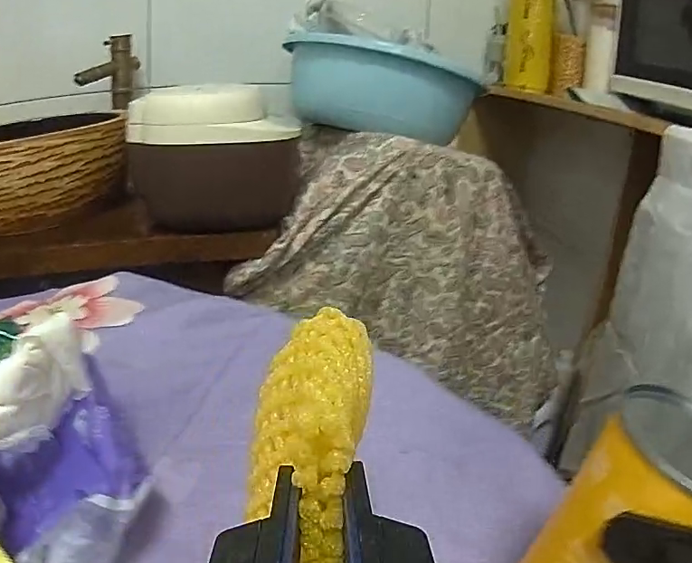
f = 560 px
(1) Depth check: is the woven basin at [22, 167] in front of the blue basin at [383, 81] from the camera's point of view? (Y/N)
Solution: Y
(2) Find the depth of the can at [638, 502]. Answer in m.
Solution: About 0.137 metres from the camera.
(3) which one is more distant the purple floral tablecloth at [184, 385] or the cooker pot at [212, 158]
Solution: The cooker pot lies farther out.
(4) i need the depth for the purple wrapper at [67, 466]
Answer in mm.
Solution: Roughly 243 millimetres.
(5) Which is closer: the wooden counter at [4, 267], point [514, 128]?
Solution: Looks like the wooden counter at [4, 267].
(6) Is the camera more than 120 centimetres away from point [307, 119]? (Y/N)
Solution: N
